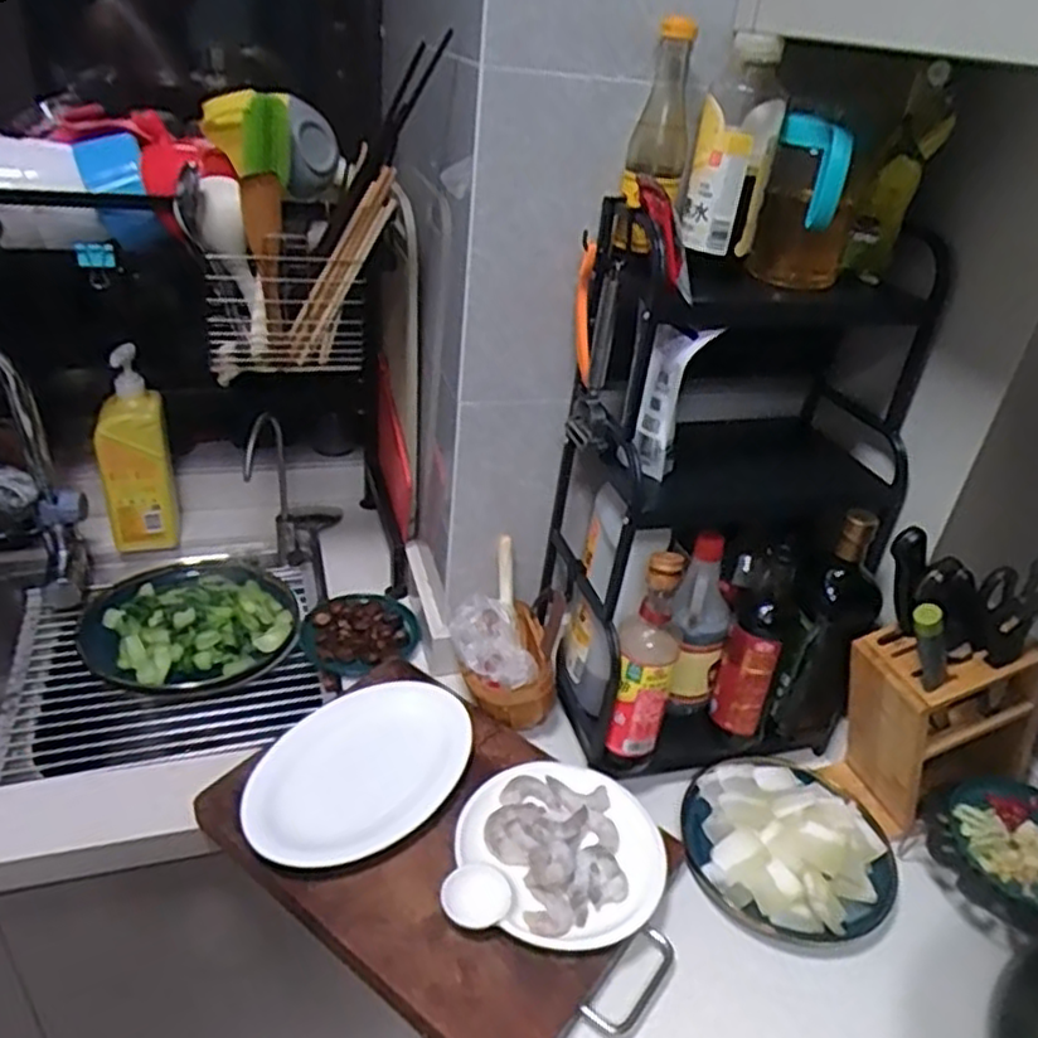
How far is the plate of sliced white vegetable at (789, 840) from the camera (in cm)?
81.7
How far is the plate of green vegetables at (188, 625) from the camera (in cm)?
104.3
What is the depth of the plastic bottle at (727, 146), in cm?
72.3
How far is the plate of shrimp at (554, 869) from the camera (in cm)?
77.0
